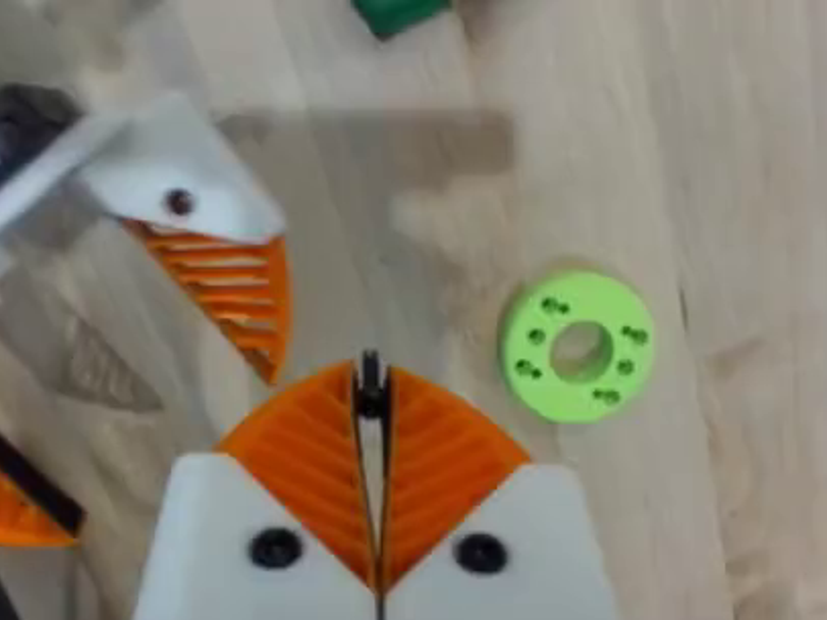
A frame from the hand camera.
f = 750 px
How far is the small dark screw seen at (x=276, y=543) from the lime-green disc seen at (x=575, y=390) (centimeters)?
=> 32.5 centimeters
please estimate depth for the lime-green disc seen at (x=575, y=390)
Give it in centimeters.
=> 43.3 centimeters
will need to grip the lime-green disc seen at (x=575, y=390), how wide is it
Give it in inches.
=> 3.5 inches
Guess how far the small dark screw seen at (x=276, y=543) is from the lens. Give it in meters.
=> 0.140 meters
